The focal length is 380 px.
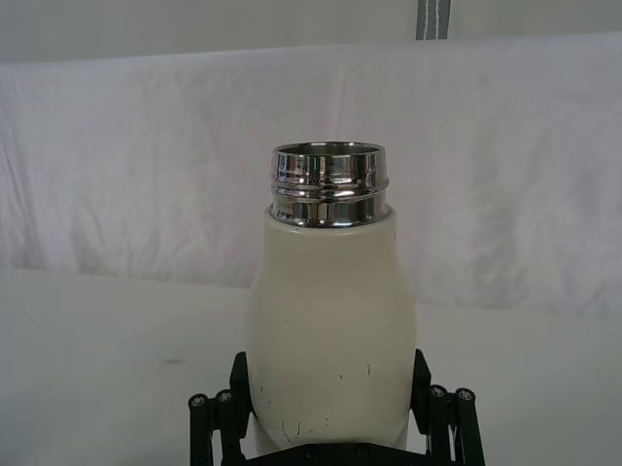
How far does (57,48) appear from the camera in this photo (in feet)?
2.678

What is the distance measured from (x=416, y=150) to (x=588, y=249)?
0.248 m

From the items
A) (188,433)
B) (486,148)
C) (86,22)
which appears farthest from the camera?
(86,22)

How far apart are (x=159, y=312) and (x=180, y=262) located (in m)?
0.156

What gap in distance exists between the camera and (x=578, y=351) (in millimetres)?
376

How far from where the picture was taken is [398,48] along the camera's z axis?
45.5 centimetres

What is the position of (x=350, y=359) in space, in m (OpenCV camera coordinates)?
(0.012, 0.041, 0.130)

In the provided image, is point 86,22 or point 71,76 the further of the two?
point 86,22

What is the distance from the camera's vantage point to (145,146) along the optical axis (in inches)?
22.16

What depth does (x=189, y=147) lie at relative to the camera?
547mm

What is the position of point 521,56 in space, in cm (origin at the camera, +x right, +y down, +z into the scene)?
(23.4, -20.7, 42.9)

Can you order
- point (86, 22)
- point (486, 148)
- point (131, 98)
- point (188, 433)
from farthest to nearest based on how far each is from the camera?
point (86, 22)
point (131, 98)
point (486, 148)
point (188, 433)

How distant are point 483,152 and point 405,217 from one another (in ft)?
0.405

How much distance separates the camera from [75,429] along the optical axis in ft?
0.989

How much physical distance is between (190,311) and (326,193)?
39.8 cm

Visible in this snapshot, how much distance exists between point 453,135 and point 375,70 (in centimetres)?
12.4

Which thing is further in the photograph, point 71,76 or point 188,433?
point 71,76

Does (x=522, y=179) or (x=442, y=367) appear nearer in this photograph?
(x=442, y=367)

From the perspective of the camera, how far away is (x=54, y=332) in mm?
433

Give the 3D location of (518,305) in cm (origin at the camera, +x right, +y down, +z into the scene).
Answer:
(27.6, 9.0, 51.4)

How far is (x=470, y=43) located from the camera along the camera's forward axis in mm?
436

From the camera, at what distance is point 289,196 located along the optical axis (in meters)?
0.126

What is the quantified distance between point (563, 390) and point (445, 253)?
0.726 ft
